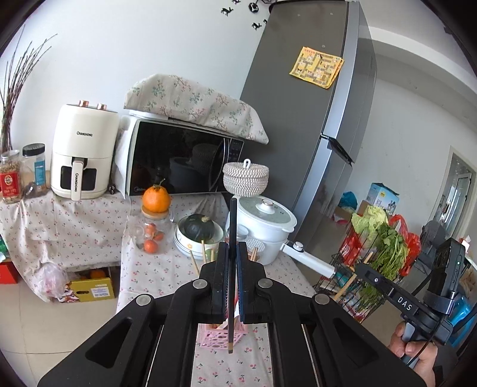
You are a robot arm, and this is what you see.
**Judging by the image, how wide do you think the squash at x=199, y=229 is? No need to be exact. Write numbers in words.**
four inches

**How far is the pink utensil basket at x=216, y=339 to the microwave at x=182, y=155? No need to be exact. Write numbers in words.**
twenty-two inches

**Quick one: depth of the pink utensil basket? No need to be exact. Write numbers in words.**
eleven inches

